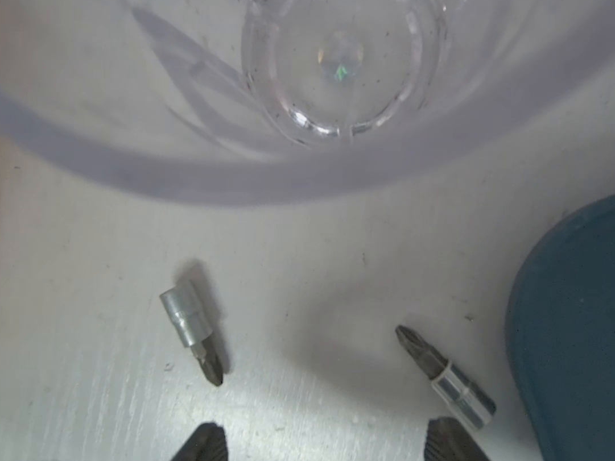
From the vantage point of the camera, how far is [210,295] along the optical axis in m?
0.128

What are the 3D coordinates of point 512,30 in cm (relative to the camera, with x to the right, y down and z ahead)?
(6.0, -5.5, 11.3)

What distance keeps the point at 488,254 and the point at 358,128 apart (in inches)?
2.08

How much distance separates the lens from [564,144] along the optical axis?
11.4 centimetres

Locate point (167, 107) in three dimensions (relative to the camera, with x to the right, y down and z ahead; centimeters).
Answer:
(-4.7, -3.9, 12.5)

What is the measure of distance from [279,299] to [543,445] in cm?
8.4

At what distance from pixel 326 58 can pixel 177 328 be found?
0.309ft

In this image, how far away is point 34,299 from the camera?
134 mm

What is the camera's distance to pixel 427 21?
0.375ft

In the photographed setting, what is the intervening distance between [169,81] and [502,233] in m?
0.115

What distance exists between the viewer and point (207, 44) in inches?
4.81

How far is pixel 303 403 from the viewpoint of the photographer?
12.7cm

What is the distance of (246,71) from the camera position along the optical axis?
0.122 m

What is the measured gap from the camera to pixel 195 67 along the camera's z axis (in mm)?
123

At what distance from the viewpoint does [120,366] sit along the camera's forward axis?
0.133 meters

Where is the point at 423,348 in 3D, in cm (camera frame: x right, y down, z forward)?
(3.5, 3.3, 11.9)

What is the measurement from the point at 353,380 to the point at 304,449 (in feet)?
0.089

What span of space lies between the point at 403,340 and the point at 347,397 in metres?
0.025
